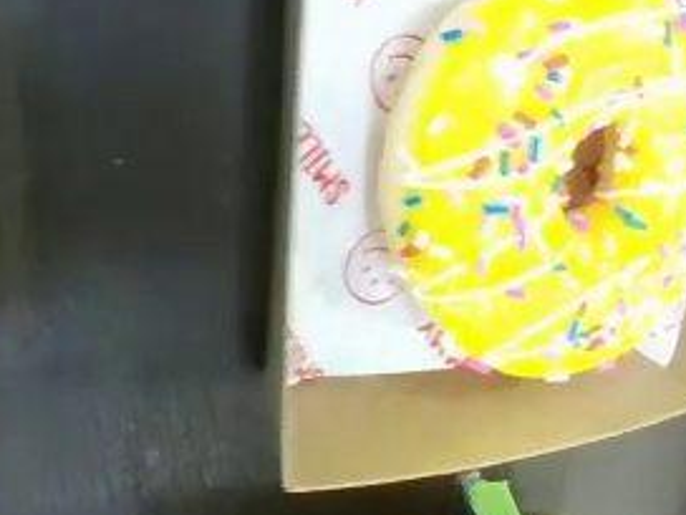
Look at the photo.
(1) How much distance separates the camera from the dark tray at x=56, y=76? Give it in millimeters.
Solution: 171mm
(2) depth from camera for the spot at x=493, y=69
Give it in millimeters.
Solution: 179mm
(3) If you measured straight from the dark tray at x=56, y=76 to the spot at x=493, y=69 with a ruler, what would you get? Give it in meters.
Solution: 0.087m
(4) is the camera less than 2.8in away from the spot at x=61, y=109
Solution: no
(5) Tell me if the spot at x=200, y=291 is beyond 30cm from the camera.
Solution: no
